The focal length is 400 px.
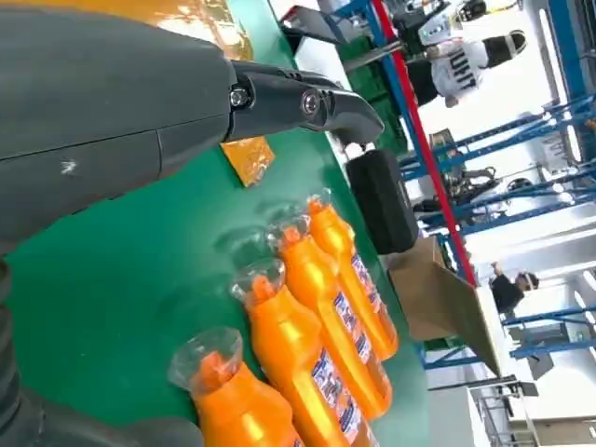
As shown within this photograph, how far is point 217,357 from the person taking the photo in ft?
1.045

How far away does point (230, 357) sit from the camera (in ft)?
1.045

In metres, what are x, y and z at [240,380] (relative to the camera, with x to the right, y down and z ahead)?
(-0.047, 0.127, 0.320)

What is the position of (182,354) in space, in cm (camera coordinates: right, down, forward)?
(-9.6, 10.8, 32.5)

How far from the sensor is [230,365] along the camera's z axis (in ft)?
1.036

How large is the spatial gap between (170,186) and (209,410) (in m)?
0.216

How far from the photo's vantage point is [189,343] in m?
0.335

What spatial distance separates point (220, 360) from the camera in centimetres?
31.6

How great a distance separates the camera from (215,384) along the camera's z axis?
31.2cm

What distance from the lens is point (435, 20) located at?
3697 mm

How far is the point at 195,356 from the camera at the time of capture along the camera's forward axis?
12.58 inches

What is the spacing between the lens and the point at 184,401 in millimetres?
323

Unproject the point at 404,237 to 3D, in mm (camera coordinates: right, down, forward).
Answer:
(259, 36, 986)
